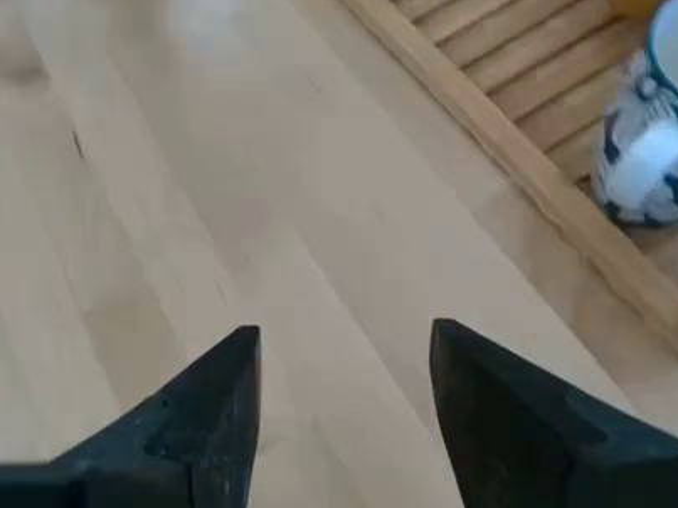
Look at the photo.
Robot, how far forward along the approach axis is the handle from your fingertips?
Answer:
Approximately 0.137 meters.
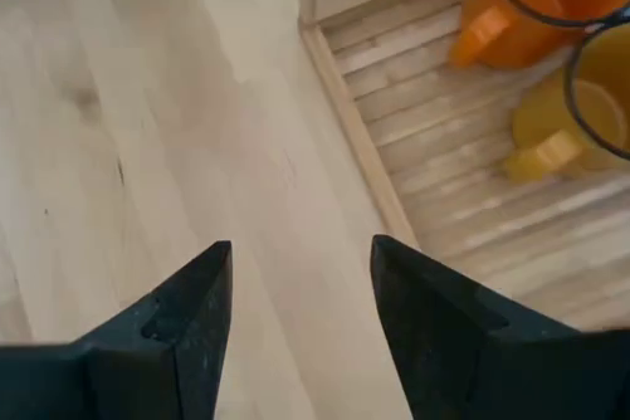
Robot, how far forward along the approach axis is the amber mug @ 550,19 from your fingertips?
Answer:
Approximately 0.233 meters.
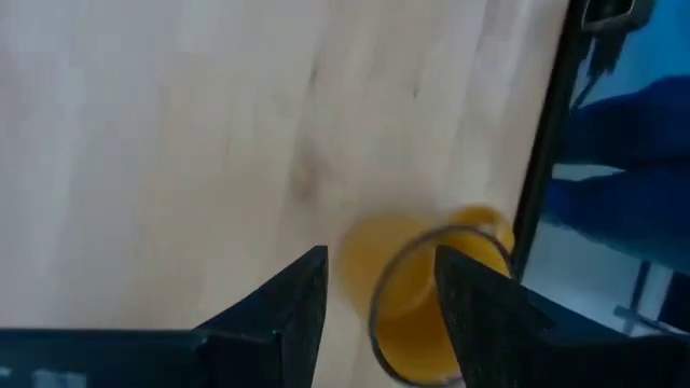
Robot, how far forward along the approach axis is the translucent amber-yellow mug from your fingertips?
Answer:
Approximately 0.161 meters.
